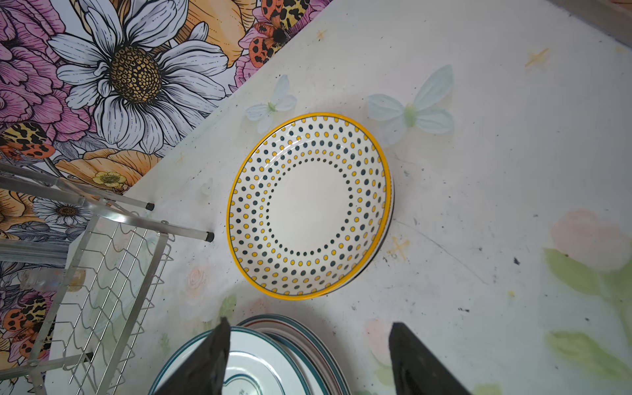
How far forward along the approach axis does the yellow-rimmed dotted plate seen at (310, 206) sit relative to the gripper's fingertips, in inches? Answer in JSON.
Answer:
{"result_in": 7.7}
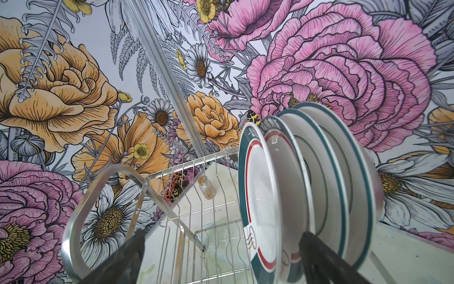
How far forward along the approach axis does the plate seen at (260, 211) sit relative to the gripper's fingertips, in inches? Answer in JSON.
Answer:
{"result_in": 3.3}
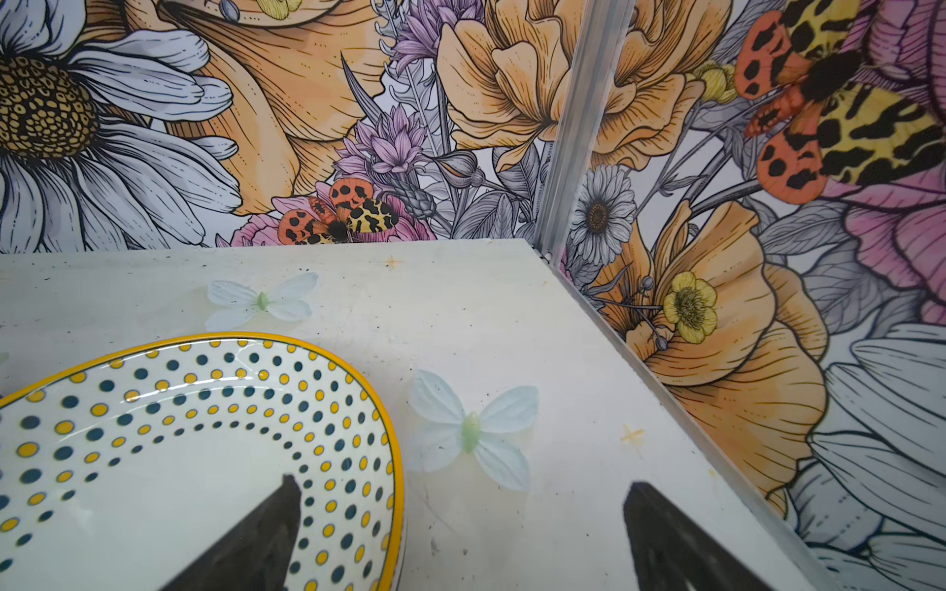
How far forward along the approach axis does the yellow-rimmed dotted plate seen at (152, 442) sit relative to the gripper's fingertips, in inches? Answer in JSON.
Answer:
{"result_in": 2.8}
